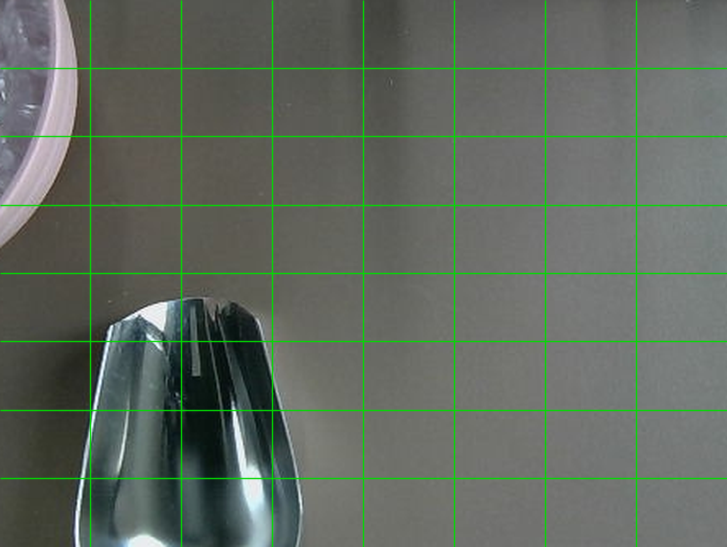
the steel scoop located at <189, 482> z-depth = 0.331 m.
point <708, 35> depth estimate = 0.370 m.
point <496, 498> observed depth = 0.355 m.
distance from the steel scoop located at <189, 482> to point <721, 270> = 0.265 m.
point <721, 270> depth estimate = 0.363 m.
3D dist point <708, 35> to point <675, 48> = 0.017 m.
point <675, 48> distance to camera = 0.369 m.
